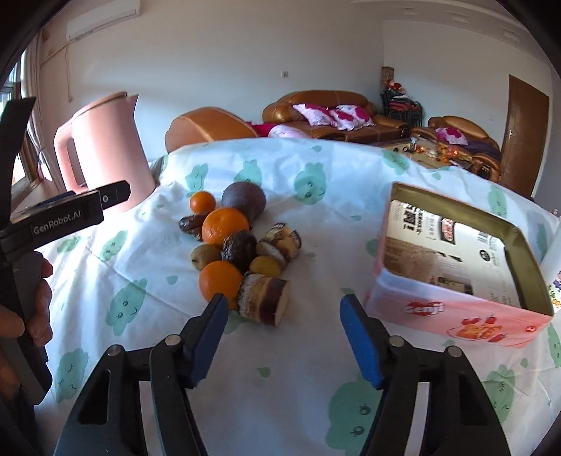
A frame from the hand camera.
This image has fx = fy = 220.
Prompt: The surface at (x=342, y=276): more than 8 centimeters from the lens or not? True or false?
Response: true

Prompt: Please tell me whether the surface at (x=197, y=208) or the surface at (x=174, y=357) is farther from the camera. Tell me briefly.
Response: The surface at (x=197, y=208) is the more distant one.

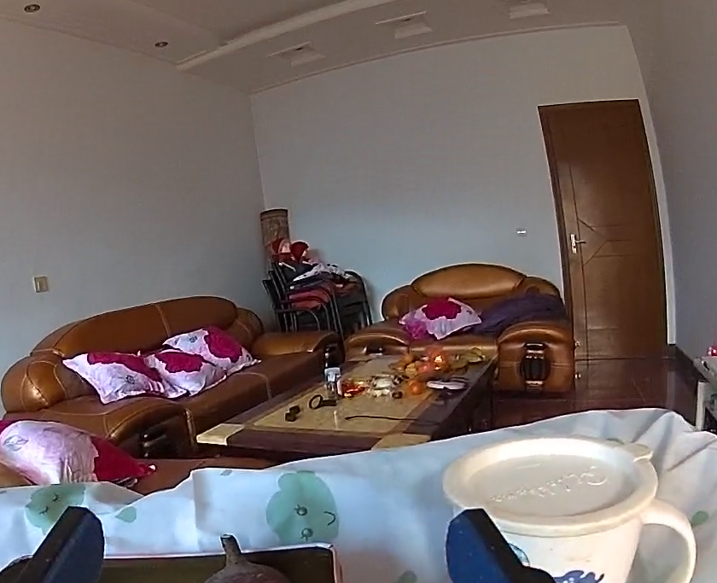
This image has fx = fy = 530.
Prompt: The surface at (x=156, y=51): more than 500 centimeters from the lens or not? True or false?
Response: false

Prompt: Please tell me whether the surface at (x=207, y=234) or the surface at (x=623, y=510) is farther from the camera. Tell me briefly.
Response: The surface at (x=207, y=234) is the more distant one.

